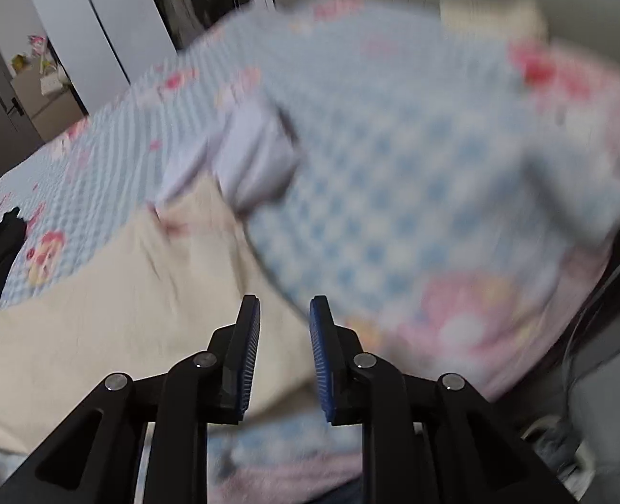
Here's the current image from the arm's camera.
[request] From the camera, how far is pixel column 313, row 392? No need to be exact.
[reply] I'd say 18 cm.
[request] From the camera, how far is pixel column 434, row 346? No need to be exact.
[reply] I'd say 15 cm.
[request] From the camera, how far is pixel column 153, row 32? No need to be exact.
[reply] I'd say 135 cm.
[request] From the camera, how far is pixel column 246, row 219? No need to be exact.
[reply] I'd say 31 cm.
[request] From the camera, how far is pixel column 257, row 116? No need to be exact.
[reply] I'd say 30 cm.
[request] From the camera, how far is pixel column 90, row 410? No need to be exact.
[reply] I'd say 5 cm.
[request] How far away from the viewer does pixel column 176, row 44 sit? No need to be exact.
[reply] Roughly 148 cm.
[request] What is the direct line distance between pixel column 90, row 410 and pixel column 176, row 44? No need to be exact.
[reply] It's about 219 cm.
